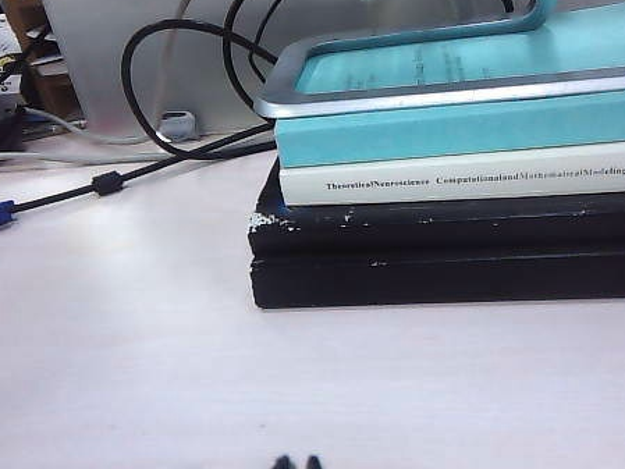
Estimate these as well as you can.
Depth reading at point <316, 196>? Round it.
roughly 35 centimetres
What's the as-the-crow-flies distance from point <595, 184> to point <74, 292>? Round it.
roughly 32 centimetres
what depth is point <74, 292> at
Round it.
roughly 42 centimetres
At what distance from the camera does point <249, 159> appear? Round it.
roughly 55 centimetres
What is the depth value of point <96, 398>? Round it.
roughly 33 centimetres
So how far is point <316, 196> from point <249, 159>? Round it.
roughly 21 centimetres
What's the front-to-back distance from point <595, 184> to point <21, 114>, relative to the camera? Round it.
roughly 27 centimetres
